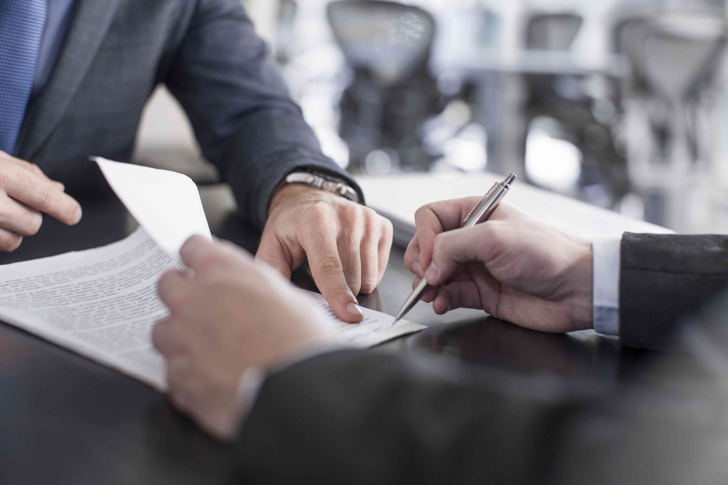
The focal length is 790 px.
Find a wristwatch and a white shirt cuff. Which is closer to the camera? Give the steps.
Wristwatch: at (324, 183), depth ≈ 68.6 cm
White shirt cuff: at (606, 286), depth ≈ 51.0 cm
Depths: 51.0 < 68.6
Closer to the camera: white shirt cuff
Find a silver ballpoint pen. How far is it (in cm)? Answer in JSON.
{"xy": [468, 222], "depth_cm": 54.2}
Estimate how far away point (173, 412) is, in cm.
39.3
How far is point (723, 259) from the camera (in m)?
0.49
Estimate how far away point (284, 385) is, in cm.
35.6
